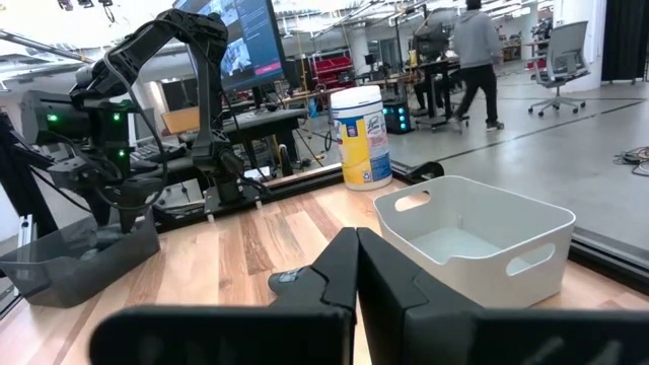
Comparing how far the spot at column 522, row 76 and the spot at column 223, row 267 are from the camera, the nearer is the spot at column 223, row 267.
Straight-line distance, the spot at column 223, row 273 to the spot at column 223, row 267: 1.8 cm.
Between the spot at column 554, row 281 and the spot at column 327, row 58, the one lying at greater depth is the spot at column 327, row 58.
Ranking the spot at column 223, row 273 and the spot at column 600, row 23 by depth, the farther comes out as the spot at column 600, row 23.
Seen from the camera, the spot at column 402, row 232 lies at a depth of 46.6 cm.
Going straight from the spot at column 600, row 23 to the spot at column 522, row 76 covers 108.1 cm.
